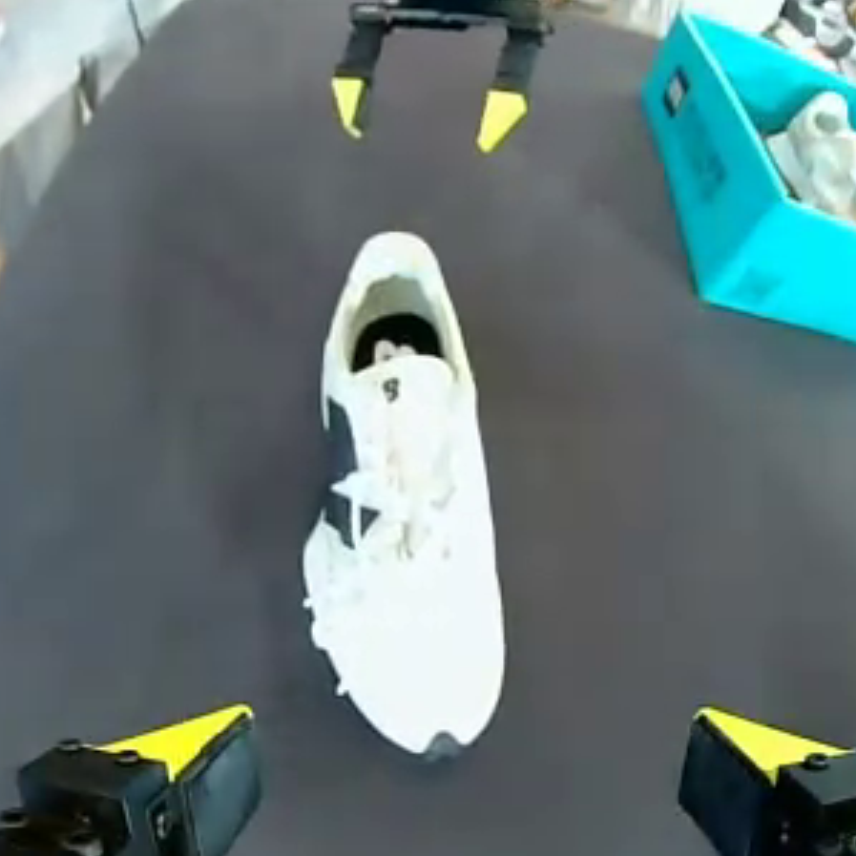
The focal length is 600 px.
[request] For this image, determine the depth of the shoe at [399, 562]. Tell me briefly.
[reply] Its depth is about 29.7 centimetres.
[request] What does the shoe at [399, 562] measure across? Tell me briefly.
[reply] Looks like 8.7 centimetres.
[request] Please report the distance between the lens and the teal box at [768, 256]. Tell me briefly.
[reply] That's 43.0 centimetres.
